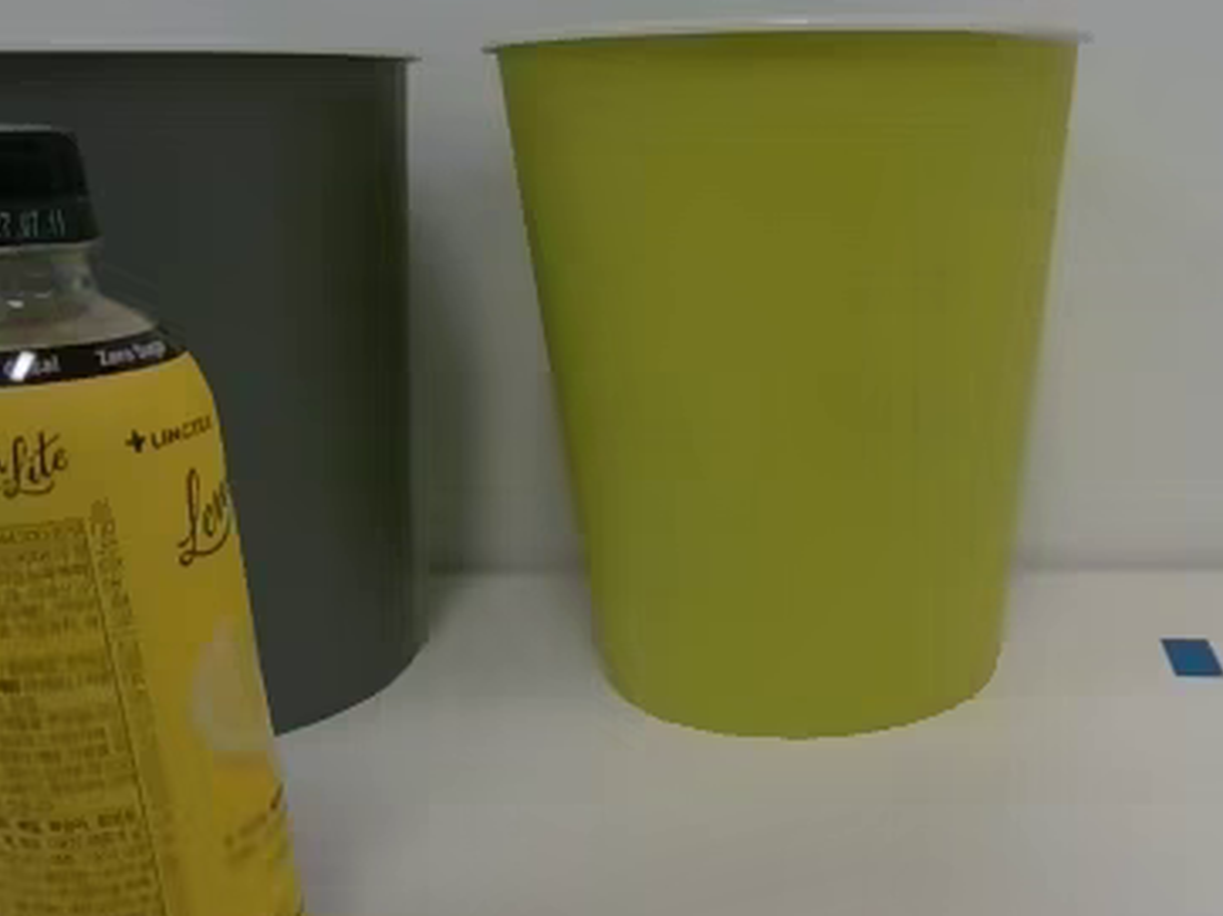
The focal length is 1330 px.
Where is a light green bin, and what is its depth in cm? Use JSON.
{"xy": [795, 373], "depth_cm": 41.4}
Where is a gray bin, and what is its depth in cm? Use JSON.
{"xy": [251, 373], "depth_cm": 42.2}
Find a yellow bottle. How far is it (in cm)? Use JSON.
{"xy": [130, 674], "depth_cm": 25.7}
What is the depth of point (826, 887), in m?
0.377
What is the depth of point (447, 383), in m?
0.606
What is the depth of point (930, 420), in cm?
43.5
